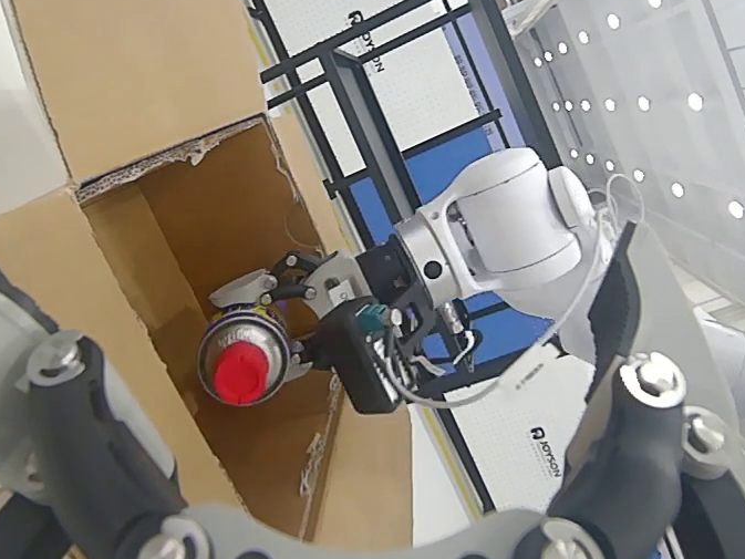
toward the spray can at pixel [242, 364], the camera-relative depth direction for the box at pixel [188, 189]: closer
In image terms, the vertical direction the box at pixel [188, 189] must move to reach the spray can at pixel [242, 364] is down.
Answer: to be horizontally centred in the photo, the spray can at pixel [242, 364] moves right.
